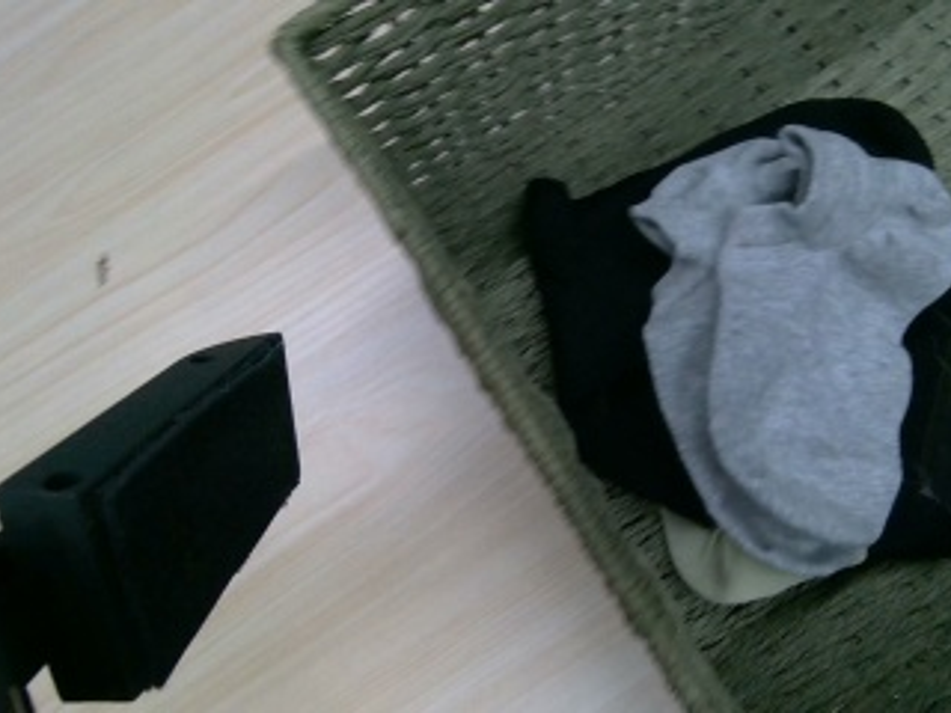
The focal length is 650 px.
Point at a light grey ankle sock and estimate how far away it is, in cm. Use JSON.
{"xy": [812, 227], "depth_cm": 21.0}
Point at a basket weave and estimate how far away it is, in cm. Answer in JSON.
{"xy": [474, 96], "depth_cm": 23.1}
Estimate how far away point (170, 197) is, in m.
0.300
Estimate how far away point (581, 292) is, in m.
0.246
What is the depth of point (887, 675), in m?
0.226
